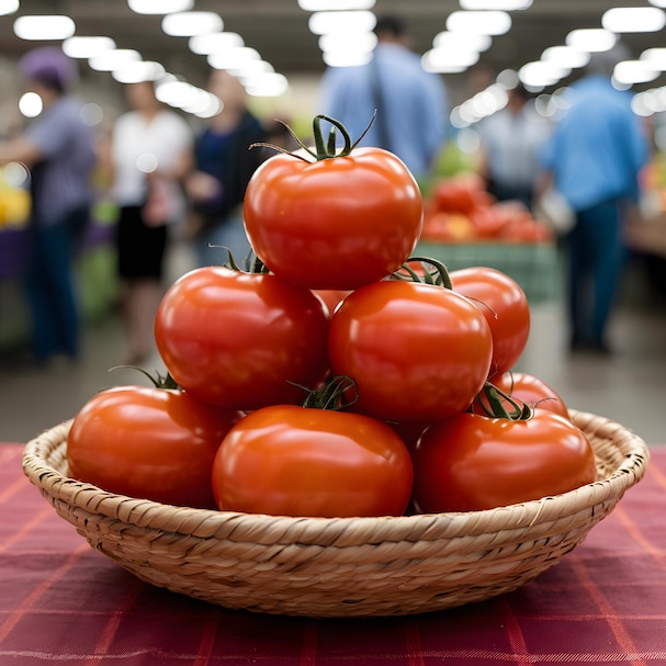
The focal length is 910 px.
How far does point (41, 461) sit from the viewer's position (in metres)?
0.91

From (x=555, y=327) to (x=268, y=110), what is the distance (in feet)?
27.7

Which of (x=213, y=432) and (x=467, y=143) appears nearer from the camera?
(x=213, y=432)

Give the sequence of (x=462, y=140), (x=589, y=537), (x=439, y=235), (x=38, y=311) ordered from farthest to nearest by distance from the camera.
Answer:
(x=462, y=140) > (x=38, y=311) > (x=439, y=235) > (x=589, y=537)

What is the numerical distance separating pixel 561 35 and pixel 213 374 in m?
17.7

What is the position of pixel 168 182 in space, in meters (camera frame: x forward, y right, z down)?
(5.17, -0.93, -0.85)

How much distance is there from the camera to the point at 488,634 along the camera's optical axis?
79 centimetres

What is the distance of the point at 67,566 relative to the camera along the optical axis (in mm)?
950

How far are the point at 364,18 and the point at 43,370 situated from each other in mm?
10104

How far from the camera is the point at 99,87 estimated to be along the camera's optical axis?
70.9ft

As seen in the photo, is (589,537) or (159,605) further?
(589,537)

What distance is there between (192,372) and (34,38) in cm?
1594

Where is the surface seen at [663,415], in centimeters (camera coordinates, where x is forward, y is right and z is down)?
(415, 150, 37)

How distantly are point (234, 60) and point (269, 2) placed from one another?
6.25 meters

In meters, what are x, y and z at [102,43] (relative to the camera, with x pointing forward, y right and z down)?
(16.50, -4.16, -5.23)

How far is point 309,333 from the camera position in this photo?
36.0 inches

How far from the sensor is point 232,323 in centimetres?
89

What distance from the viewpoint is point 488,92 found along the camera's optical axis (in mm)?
23931

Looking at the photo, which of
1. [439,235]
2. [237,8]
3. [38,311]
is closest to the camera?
[439,235]

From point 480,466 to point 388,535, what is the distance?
15 centimetres

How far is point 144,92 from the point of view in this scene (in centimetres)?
525

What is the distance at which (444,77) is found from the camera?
77.7ft

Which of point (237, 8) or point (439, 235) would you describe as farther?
point (237, 8)
